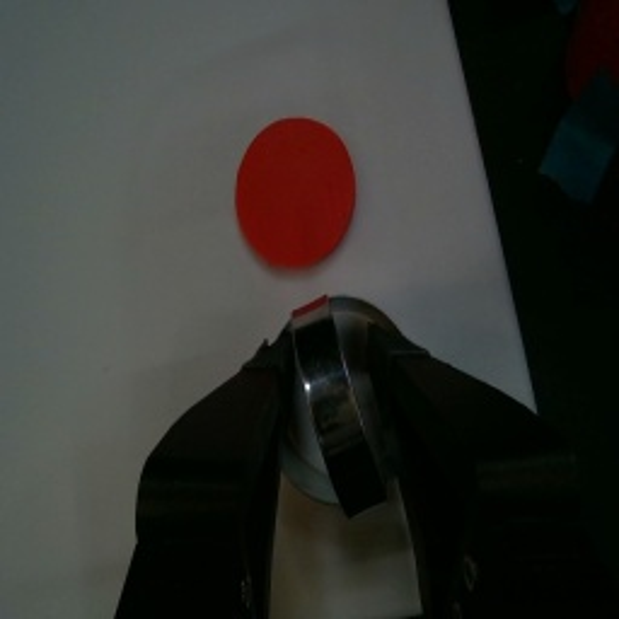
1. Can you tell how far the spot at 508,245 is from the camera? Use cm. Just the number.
14.7
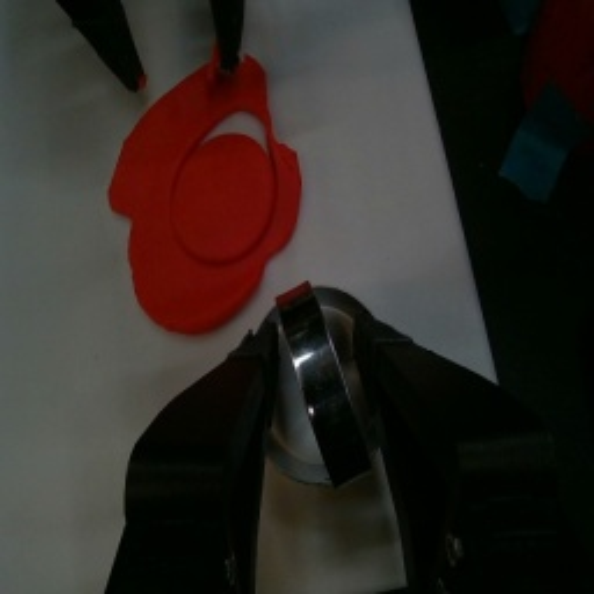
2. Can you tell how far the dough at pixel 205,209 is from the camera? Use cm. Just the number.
16.3
